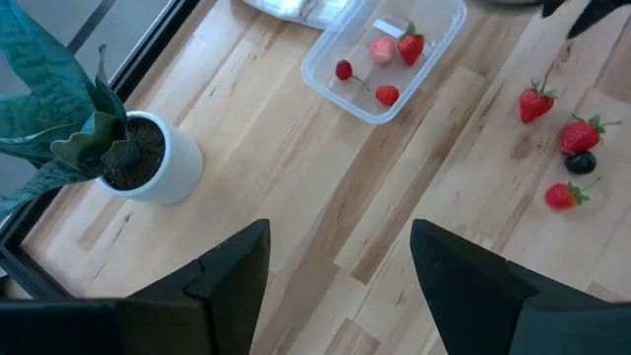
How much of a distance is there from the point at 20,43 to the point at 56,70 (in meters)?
0.03

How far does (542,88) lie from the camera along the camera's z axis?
14.36 inches

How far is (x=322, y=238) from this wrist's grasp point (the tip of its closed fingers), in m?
0.26

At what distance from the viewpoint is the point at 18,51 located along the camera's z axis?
0.25 m

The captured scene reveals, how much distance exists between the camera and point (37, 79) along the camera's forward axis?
27.2cm

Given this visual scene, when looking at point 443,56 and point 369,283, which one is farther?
point 443,56

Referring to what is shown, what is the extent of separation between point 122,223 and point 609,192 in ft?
1.86

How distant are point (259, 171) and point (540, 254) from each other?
1.067ft

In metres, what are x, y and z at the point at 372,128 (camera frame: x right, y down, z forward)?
(0.065, -0.062, 0.386)

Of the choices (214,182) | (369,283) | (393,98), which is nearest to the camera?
(369,283)

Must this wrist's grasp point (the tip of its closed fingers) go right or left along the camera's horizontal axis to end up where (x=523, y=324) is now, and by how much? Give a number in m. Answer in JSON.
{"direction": "right", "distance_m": 0.027}

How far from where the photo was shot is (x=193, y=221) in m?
0.40

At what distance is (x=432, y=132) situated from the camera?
1.228ft

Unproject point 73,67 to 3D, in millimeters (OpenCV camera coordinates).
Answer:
(-206, -95, 266)

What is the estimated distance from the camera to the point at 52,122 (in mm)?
288

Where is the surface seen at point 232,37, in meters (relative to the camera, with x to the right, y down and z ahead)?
(-0.119, -0.198, 0.442)

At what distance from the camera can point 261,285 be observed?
93mm

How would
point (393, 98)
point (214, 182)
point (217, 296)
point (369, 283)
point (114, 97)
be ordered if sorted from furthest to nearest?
point (214, 182), point (393, 98), point (369, 283), point (114, 97), point (217, 296)

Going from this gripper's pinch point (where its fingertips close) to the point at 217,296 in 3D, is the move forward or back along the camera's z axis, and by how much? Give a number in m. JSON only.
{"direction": "back", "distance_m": 0.048}

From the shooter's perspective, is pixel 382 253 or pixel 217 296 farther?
pixel 382 253

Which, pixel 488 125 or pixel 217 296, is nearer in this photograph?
pixel 217 296

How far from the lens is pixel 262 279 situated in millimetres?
94

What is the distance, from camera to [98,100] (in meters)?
0.28

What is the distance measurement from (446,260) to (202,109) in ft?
1.34

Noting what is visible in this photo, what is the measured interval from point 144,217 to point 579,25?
0.52 metres

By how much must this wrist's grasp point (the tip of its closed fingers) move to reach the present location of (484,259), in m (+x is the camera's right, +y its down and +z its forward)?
(0.029, 0.000, -0.034)

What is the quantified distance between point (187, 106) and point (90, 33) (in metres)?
1.51
